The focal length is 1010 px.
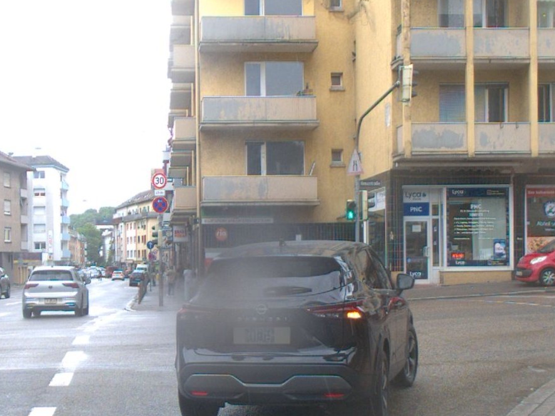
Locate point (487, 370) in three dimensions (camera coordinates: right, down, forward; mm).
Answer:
(2512, 1867, 12360)

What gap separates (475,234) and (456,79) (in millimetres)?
4998

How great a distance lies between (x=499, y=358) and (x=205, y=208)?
26.3m

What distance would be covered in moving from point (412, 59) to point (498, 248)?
22.5 ft

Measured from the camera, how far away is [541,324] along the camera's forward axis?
58.6 feet

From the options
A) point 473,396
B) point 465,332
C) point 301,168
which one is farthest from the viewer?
point 301,168

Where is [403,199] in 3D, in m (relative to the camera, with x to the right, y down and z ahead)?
(4.19, -0.26, 34.39)

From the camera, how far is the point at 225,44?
3857cm

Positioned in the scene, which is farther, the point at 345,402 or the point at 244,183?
the point at 244,183

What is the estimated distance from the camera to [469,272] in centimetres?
3456

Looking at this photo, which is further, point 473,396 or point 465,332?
point 465,332

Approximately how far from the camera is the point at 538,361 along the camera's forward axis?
13395mm

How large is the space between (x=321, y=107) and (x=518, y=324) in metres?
22.9

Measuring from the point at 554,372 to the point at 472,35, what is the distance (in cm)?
2244

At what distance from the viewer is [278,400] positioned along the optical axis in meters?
8.00

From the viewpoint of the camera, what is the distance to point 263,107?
38691mm

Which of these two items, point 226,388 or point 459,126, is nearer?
point 226,388

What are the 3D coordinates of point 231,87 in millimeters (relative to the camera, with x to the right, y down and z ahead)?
(-1806, -4486, 39732)

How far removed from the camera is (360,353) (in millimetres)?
8038

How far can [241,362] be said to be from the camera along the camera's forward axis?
8094mm

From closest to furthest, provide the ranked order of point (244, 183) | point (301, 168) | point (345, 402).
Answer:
point (345, 402) < point (244, 183) < point (301, 168)

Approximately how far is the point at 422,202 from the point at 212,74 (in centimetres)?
1004

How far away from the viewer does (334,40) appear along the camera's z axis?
4036 cm
